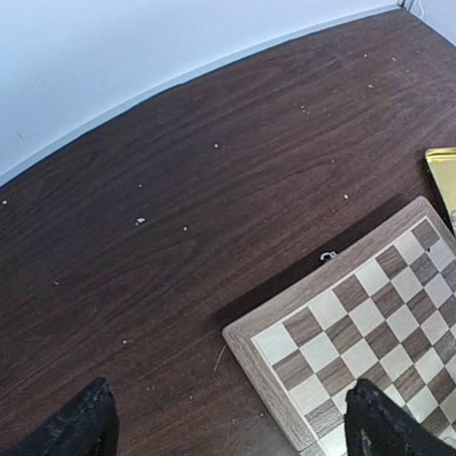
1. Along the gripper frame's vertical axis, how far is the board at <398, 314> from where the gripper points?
Down by 0.128 m.
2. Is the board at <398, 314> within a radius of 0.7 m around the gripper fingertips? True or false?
True.
